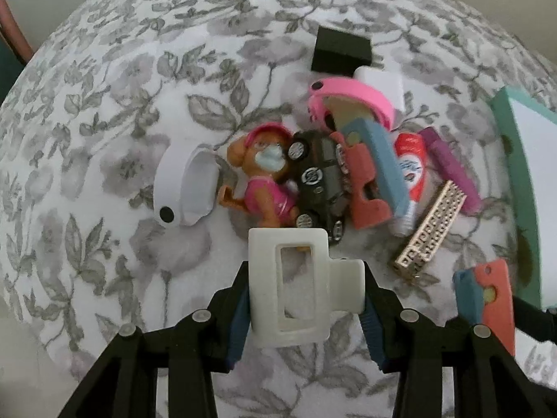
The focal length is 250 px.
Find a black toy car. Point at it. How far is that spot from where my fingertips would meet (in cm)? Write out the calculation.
Where the fingertips would meet: at (301, 269), depth ≈ 13.1 cm
Black toy car: at (318, 170), depth ≈ 14.5 cm
Ahead = object depth - fingertip depth = 14.5 - 13.1 = 1.4 cm
Right of the fingertips ≈ 0.9 cm
Down from the fingertips ≈ -5.4 cm
Total distance = √(ahead² + right² + down²) = √(1.4² + 0.9² + (-5.4)²) = 5.7 cm
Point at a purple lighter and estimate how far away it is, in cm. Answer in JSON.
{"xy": [438, 147], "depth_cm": 18.3}
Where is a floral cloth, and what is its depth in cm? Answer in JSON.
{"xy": [203, 51], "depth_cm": 21.4}
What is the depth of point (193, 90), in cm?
19.9
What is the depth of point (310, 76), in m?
0.208
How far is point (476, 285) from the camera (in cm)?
11.4
